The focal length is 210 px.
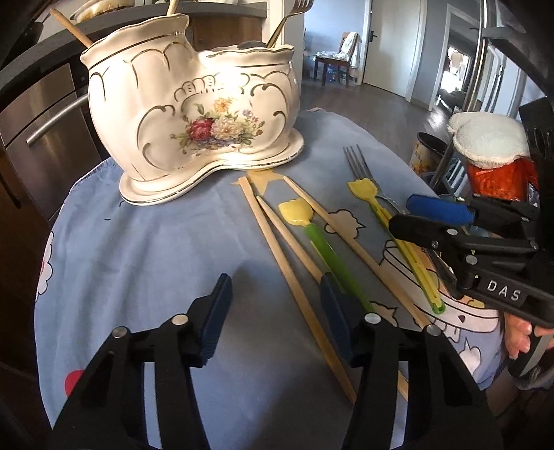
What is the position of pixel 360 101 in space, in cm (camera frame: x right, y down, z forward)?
(98.8, -143.5, 199.1)

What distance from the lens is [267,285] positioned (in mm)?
128

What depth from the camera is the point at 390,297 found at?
0.121 meters

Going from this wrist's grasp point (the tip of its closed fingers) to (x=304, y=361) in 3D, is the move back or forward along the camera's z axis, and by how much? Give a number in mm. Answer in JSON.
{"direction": "back", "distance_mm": 32}

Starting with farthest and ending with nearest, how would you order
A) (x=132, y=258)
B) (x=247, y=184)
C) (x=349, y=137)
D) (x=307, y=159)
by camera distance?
(x=349, y=137), (x=307, y=159), (x=247, y=184), (x=132, y=258)

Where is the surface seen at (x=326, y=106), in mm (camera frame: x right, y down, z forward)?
(482, -1120, 1722)

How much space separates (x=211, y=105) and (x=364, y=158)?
0.175 metres

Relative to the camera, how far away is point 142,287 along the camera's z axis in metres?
0.121

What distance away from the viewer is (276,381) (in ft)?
0.299

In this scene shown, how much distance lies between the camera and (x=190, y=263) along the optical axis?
0.136 metres

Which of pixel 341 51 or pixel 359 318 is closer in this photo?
pixel 359 318

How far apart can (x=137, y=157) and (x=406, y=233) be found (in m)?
0.192

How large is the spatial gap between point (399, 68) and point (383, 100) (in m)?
0.929

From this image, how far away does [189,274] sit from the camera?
0.131m

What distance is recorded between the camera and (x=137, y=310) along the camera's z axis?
110mm

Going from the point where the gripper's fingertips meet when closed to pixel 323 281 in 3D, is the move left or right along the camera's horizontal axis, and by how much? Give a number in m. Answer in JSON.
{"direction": "right", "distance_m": 0.026}

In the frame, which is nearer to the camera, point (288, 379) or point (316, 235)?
point (288, 379)

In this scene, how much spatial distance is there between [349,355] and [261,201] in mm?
133

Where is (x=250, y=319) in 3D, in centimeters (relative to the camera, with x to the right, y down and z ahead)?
(-1.4, 5.3, 11.4)

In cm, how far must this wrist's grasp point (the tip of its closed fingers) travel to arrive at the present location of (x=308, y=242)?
3.9

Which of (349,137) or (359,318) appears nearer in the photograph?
(359,318)

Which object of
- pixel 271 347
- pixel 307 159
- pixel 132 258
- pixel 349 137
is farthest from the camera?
pixel 349 137

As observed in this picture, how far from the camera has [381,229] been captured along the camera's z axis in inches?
6.20

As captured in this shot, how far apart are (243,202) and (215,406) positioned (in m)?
0.148

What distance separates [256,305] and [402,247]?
4.51 inches

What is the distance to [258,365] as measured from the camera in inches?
3.82

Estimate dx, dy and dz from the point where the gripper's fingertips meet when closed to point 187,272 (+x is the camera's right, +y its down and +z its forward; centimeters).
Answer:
(-5.8, -0.5, 0.1)
